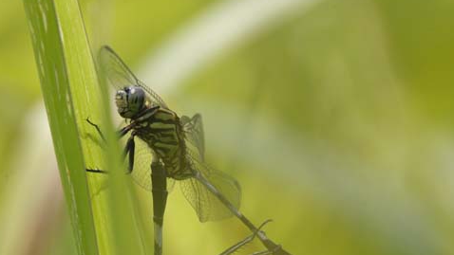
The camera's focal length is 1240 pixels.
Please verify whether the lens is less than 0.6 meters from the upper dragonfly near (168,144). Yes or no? yes
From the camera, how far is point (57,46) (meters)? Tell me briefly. Along the camera's viewing axis, point (57,46) is 0.194 meters out.
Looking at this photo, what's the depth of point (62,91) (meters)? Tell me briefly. The distance between the lens and point (62,91) is 0.195 meters.
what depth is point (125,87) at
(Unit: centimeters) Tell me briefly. Point (125,87) appears at a camera distance of 26.5 centimeters.
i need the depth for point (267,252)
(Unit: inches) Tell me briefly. From the lens, point (267,252) is about 9.8 inches away.
